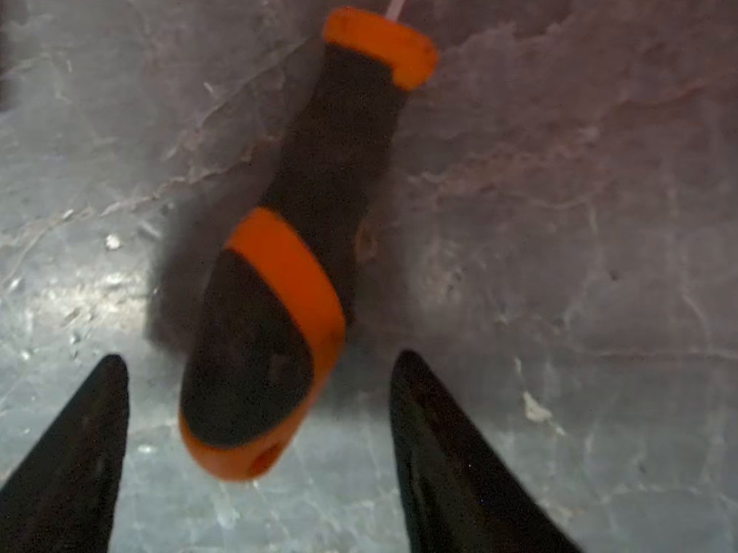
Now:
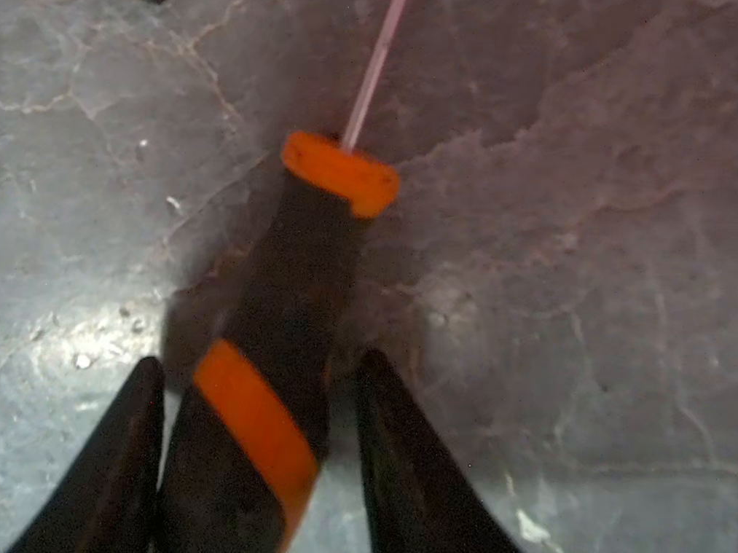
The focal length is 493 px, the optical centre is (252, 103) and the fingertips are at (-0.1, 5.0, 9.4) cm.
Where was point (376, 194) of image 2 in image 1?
[417, 62]
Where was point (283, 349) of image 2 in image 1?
[319, 208]
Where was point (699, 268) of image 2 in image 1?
[711, 164]
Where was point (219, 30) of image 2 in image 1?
out of view
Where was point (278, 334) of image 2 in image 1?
[316, 194]
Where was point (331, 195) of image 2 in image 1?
[374, 60]
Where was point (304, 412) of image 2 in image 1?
[336, 268]
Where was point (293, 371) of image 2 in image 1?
[327, 229]
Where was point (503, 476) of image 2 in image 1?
[512, 359]
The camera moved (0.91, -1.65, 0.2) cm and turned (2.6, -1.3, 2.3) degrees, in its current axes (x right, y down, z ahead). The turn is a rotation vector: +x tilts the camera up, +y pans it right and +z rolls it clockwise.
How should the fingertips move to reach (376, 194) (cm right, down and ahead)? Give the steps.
In image 1: (417, 62)
Lens distortion: small
Without the rotation = (417, 62) rotated by (-2.6, 1.3, -2.3) degrees = (428, 77)
Parallax in y = 77 - 194 = -117 px
Pixels from centre = 77 - 103 = -26 px
Depth = (focal length * move down - pixels from centre * move ahead) / parallax = (493 * (-1.65) - (-26) * 0.2) / (-117) = (-813.45 - (-5.2)) / (-117) = -808.25 / (-117) = 6.9 cm
Right of the camera = (x - centre x) * depth / focal length = (376 - 252) * 6.9 / 493 = 1.7 cm
Down from the camera = (y - centre y) * depth / focal length = (194 - 103) * 6.9 / 493 = 1.3 cm
Offset = (right, down, depth) - fingertips = (1.7, 1.3, 6.9) - (-0.1, 5.0, 9.4) = (1.8, -3.7, -2.5) cm
Is that point where the fingertips would close? no
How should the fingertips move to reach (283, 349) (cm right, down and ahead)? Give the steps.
In image 1: (319, 208)
Lens distortion: small
Without the rotation = (319, 208) rotated by (-2.6, 1.3, -2.3) degrees = (336, 229)
Parallax in y = 229 - 349 = -120 px
Pixels from centre = 229 - 103 = 126 px
Depth = (focal length * move down - pixels from centre * move ahead) / parallax = (493 * (-1.65) - 126 * 0.2) / (-120) = (-813.45 - 25.2) / (-120) = -838.65 / (-120) = 7.0 cm
Right of the camera ≈ 0.4 cm
Down from the camera ≈ 3.3 cm
Offset = (right, down, depth) - fingertips = (0.4, 3.3, 7.0) - (-0.1, 5.0, 9.4) = (0.5, -1.7, -2.4) cm
Is that point where the fingertips would close? no
